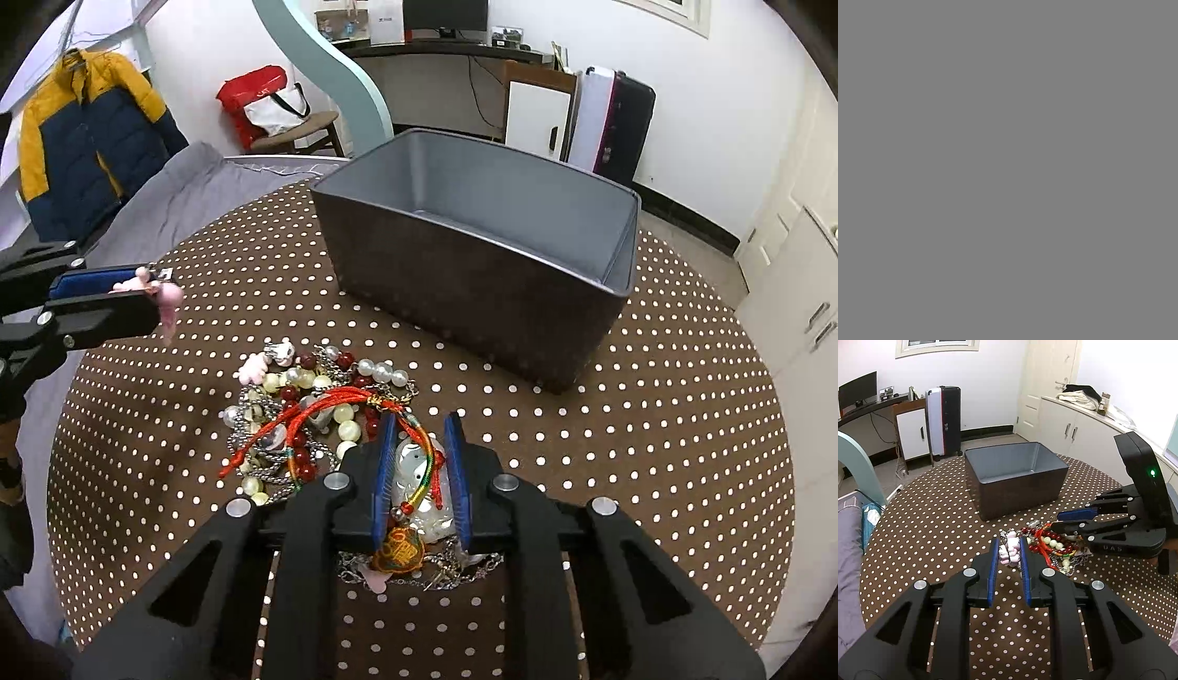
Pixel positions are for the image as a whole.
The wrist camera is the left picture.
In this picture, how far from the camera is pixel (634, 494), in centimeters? Pixel (634, 494) sits 10.9 cm from the camera.
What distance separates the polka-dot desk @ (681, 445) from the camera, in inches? The polka-dot desk @ (681, 445) has a depth from the camera of 4.7 in.
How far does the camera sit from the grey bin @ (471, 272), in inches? The distance between the lens and the grey bin @ (471, 272) is 4.6 in.
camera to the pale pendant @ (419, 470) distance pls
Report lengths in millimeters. Along the camera's viewing axis, the pale pendant @ (419, 470) is 109 mm out.
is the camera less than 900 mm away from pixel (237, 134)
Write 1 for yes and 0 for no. 0
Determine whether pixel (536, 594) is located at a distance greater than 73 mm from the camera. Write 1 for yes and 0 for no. 0
